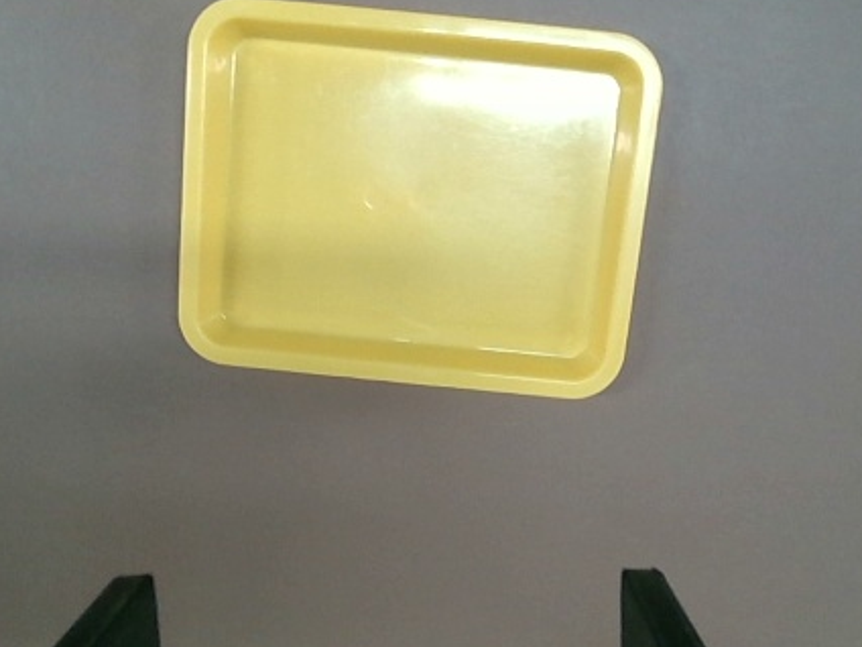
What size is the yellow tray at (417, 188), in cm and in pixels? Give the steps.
Real span ≈ 32.9 cm
Edge pixels: (184, 175), (642, 220)
Apparent span = √((642 − 184)² + (220 − 175)²) = 460 px
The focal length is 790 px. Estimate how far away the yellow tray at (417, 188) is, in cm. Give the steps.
Distance from the camera = focal length × real span ÷ apparent span = 790 × 32.9 ÷ 460 = 56.5 cm
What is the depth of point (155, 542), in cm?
64.8
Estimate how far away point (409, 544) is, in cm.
64.1
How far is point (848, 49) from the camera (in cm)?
55.8
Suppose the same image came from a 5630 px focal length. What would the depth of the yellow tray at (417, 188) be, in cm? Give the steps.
Distance from the camera = focal length × real span ÷ apparent span = 5630 × 32.9 ÷ 460 = 402.7 cm
